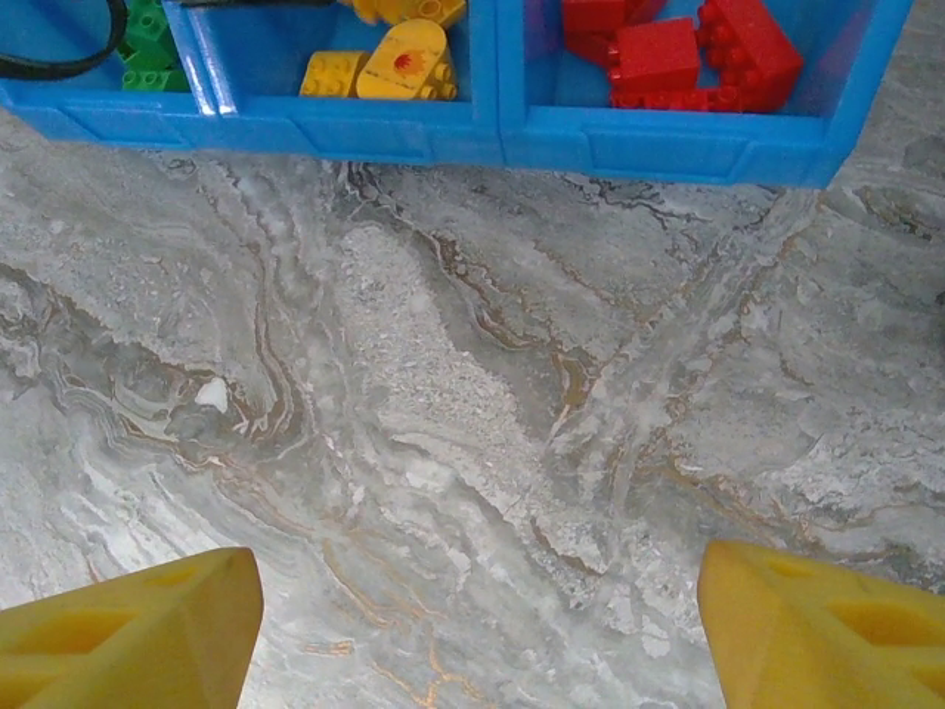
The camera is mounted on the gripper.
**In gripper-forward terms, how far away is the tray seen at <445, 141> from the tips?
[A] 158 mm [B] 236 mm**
[B] 236 mm

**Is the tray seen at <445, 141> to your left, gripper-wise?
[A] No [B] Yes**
[B] Yes

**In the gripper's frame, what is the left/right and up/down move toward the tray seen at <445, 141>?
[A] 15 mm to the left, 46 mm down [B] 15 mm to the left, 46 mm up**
[B] 15 mm to the left, 46 mm up

